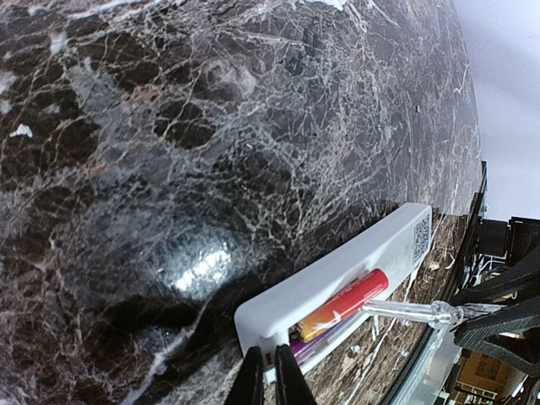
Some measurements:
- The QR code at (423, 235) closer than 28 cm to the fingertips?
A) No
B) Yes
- B)
